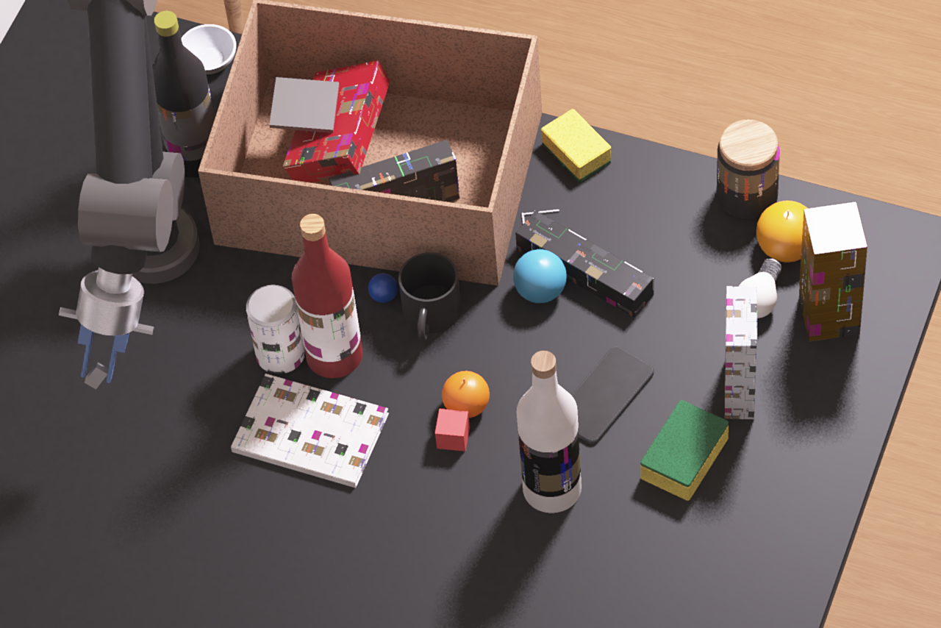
What is the distance between the camera and the point at <845, 526>?
(1) 18.6 m
(2) 4.0 m
(3) 1.8 m
(4) 8.6 m
(2)
Calculate the distance from the point at <262, 99> to the bottle at <548, 440>.
(1) 0.8 m
(2) 0.5 m
(1)
Need depth of the bulb at <764, 286> from the camera.
(1) 2.8 m
(2) 6.0 m
(3) 4.1 m
(3)
Is the distance from the camera to the point at <901, 442> smaller than the distance from the camera to the bottle at <548, 440>?
(1) No
(2) Yes
(1)
Could you tell me how far apart the box at <349, 126> and the can at <276, 329> really are?
(1) 0.7 m
(2) 0.2 m
(3) 1.3 m
(4) 0.3 m
(4)
Can you tell how far the point at <471, 559> is from the camera?
(1) 2.5 m
(2) 4.0 m
(2)
Tell me the distance from the camera to the box at <349, 126>.
(1) 7.0 m
(2) 2.5 m
(3) 4.2 m
(4) 1.5 m
(3)
